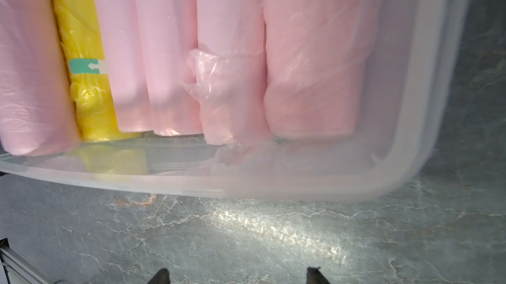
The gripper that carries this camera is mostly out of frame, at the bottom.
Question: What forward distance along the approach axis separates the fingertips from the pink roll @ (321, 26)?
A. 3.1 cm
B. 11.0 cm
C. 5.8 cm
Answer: A. 3.1 cm

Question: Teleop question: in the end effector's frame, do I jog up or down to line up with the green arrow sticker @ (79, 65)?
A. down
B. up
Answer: B. up

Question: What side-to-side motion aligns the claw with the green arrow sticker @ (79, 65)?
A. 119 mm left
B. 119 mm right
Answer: A. 119 mm left

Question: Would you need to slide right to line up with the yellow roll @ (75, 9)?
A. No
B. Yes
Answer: A. No

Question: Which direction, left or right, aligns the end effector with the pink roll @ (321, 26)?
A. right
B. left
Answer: A. right

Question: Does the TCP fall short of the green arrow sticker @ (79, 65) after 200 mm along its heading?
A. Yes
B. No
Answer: B. No

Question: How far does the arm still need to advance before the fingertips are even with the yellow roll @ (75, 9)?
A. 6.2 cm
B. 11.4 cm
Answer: B. 11.4 cm

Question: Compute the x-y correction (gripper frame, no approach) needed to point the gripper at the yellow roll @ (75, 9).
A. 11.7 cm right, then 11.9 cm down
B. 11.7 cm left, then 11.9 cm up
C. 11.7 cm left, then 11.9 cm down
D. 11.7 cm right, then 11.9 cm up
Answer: B. 11.7 cm left, then 11.9 cm up

